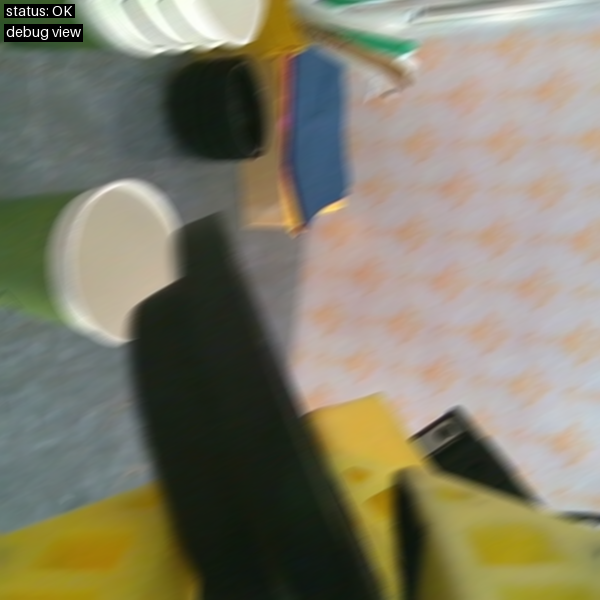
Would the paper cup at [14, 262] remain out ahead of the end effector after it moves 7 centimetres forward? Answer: yes
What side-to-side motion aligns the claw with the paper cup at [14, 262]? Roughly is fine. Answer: 15 centimetres left
